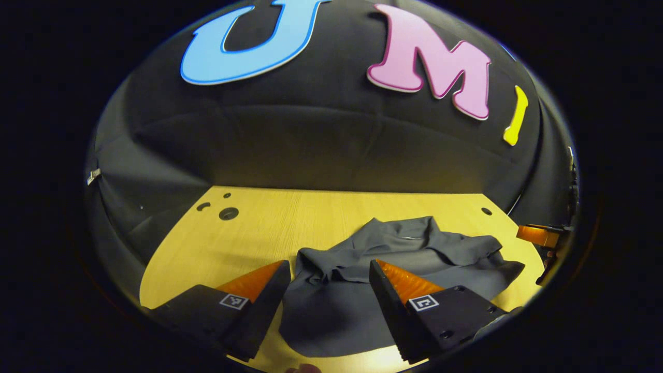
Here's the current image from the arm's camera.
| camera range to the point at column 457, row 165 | 15.0 in |
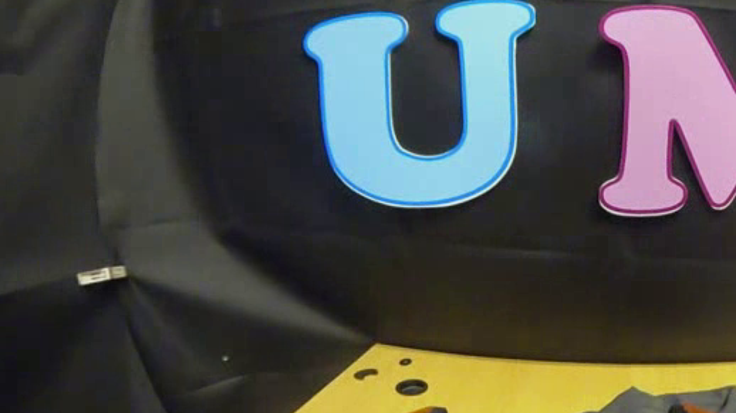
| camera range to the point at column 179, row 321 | 30.7 in |
